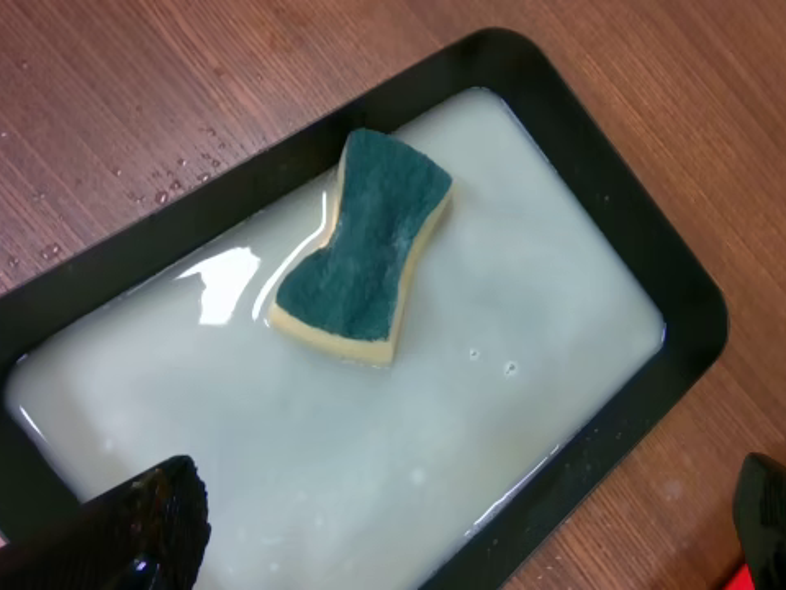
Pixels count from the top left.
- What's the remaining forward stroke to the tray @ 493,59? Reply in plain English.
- 221 mm or so.
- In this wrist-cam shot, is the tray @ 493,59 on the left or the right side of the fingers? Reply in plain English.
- Right, that's it.
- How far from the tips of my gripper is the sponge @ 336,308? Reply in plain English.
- 130 mm away.
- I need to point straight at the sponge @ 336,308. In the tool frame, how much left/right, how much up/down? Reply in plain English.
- Move the gripper 52 mm to the left and 25 mm down.
